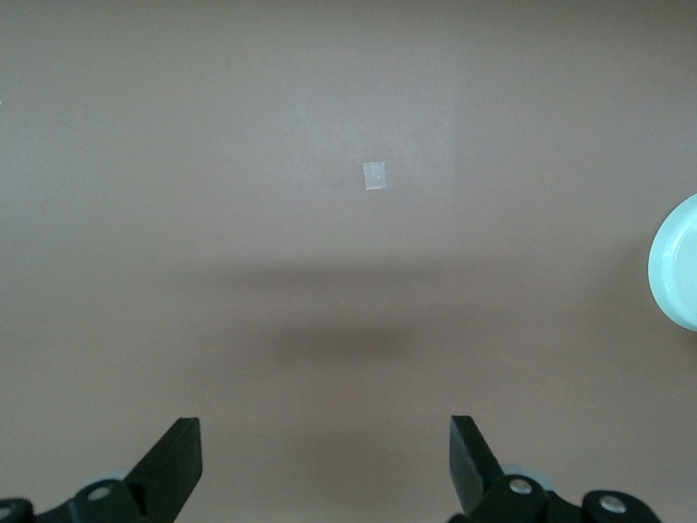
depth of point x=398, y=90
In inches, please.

18.5in

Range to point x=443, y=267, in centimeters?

49.9cm

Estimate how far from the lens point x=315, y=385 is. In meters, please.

0.521m

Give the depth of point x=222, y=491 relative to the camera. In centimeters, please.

54.4cm

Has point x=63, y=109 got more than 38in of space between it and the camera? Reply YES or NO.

NO

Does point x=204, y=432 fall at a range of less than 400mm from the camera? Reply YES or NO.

NO

